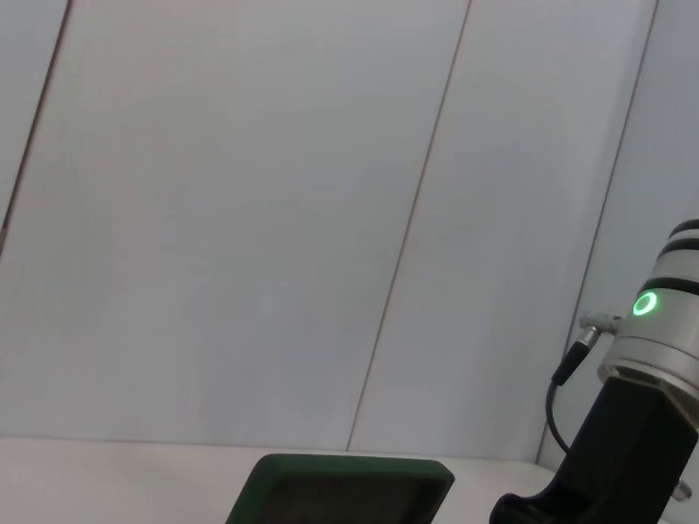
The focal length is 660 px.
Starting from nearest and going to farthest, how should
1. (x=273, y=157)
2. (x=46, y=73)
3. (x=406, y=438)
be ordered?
(x=46, y=73) → (x=273, y=157) → (x=406, y=438)

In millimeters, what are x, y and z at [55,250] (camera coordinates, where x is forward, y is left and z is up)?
(515, 220, 11)

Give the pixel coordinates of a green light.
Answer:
(646, 304)

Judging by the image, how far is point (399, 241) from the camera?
2.382 ft

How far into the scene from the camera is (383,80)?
674 mm

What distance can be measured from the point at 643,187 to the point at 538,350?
0.26 metres

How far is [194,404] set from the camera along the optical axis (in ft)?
2.01

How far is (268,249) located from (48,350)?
20.7 centimetres

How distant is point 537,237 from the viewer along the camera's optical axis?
0.87 m

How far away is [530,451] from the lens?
0.95m

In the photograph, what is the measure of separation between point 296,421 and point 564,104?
52.3 cm

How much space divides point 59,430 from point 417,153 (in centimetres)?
43.8

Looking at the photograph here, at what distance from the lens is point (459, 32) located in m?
0.72

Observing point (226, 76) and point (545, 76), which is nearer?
point (226, 76)

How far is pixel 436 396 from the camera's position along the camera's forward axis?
81.3 cm

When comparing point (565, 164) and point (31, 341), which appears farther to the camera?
point (565, 164)

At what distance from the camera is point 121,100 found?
52.5 cm

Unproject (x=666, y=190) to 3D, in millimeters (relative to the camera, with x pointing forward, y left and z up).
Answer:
(890, -430, 99)
